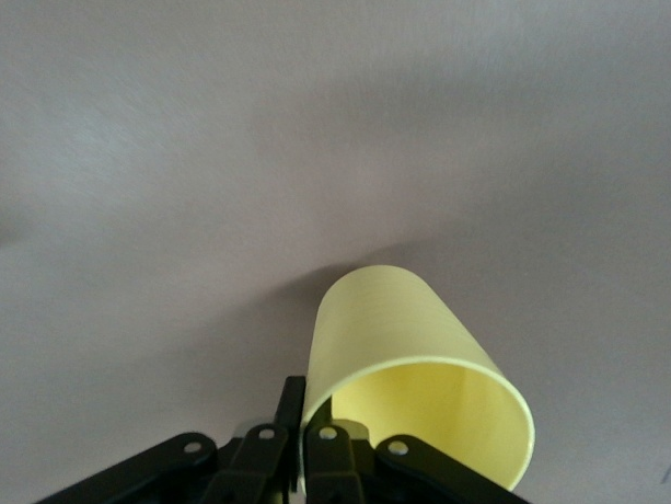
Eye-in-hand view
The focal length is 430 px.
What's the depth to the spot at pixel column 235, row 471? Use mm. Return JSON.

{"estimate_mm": 93}

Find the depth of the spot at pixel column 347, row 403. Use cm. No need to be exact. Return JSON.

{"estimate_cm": 19}

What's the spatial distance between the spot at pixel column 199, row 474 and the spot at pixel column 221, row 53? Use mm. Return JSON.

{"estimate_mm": 162}

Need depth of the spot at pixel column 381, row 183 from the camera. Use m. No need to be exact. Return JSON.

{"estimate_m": 0.21}

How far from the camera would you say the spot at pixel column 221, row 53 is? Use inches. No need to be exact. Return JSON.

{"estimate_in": 7}

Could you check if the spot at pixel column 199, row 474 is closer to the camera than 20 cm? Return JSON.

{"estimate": true}

